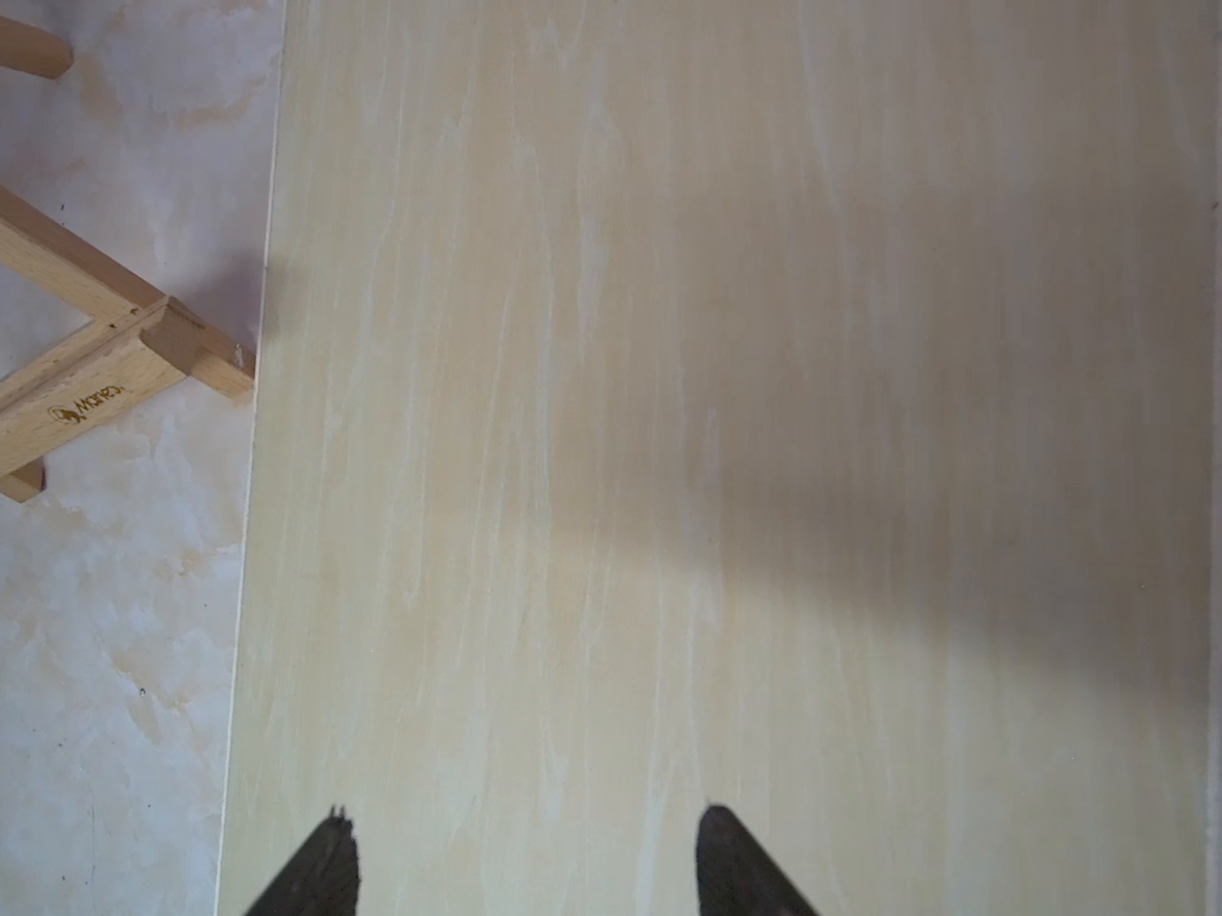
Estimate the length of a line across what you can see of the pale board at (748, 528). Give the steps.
Physical span ~ 30.1 cm
Opposite edges: (249, 524), (1208, 533)
Span in the image = sqrt((1208 - 249)**2 + (533 - 524)**2) = 959 px
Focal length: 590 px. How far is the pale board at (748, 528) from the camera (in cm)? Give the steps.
Depth = focal length * physical span / span in the image = 590 * 30.1 / 959 = 18.5 cm
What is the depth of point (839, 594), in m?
0.167
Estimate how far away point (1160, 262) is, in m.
0.146
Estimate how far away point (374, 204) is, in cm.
23.8
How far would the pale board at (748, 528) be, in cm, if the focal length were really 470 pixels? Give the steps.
Depth = focal length * physical span / span in the image = 470 * 30.1 / 959 = 14.8 cm
